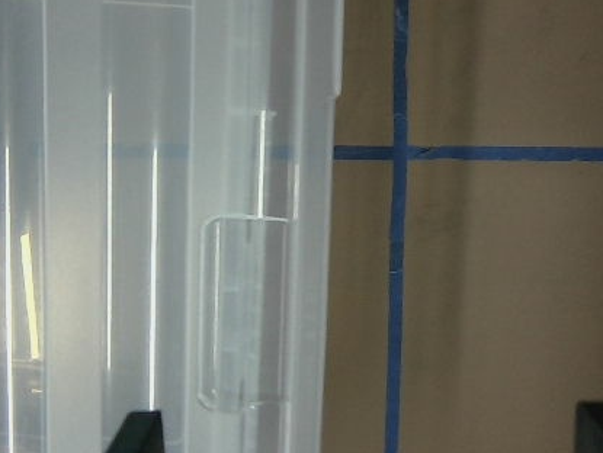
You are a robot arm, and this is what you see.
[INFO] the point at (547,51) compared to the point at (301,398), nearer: The point at (301,398).
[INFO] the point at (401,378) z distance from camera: 0.496 metres.
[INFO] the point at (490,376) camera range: 0.496 metres.
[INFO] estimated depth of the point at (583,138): 0.462 metres.
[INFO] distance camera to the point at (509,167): 0.466 metres.
